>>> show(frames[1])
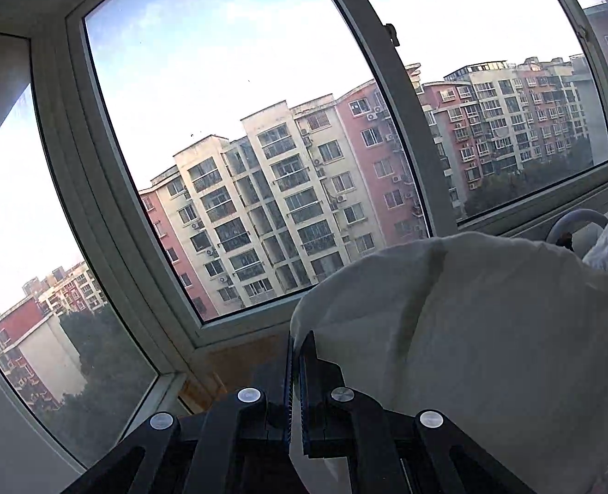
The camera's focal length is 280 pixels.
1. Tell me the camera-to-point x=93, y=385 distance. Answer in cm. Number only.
39.8
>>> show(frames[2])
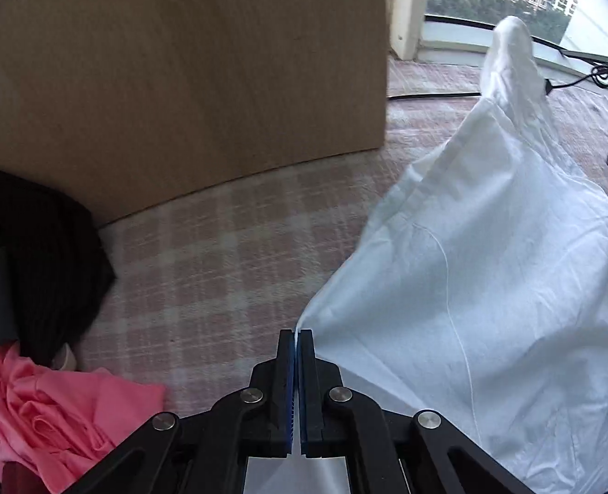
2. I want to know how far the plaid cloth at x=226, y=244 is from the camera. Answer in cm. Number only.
16.3
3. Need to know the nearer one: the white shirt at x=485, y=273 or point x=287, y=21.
point x=287, y=21
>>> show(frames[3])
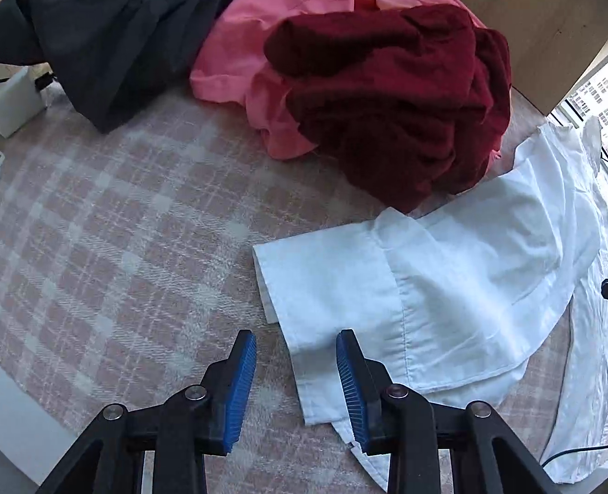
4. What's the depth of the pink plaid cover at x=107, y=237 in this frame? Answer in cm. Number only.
12.7
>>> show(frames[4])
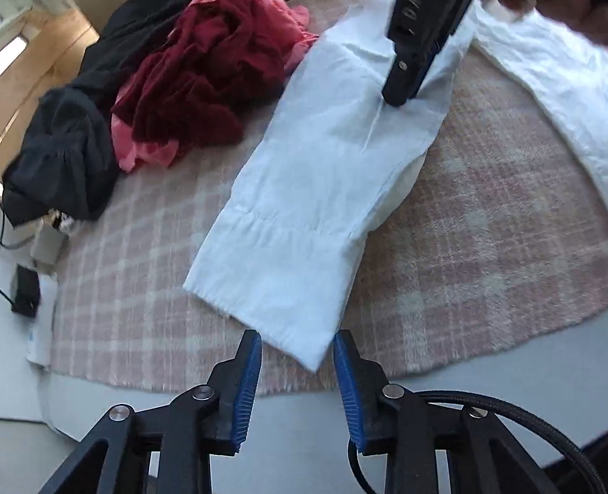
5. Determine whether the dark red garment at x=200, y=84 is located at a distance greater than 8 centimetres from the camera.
Yep.
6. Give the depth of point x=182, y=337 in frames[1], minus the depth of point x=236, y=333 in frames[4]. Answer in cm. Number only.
46.1
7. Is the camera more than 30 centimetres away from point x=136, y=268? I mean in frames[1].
Yep.
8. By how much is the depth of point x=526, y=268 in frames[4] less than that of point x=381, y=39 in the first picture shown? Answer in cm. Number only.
31.8
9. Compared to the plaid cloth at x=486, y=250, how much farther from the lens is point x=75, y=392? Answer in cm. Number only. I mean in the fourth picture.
7.0
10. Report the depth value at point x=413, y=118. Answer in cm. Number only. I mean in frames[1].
48.2
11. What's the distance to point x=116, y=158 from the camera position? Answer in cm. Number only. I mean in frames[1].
50.1
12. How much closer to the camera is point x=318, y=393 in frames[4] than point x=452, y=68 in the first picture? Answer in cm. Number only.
34.4
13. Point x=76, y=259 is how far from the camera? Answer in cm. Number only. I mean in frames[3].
11.9
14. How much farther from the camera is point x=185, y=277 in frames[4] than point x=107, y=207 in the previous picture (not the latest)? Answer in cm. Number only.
5.9
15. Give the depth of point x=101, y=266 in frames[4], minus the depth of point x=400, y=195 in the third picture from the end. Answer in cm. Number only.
8.1
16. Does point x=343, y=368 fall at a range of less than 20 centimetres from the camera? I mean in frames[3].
Yep.
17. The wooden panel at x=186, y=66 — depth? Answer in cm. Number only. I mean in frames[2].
13.0
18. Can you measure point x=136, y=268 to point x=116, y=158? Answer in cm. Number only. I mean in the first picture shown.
25.5
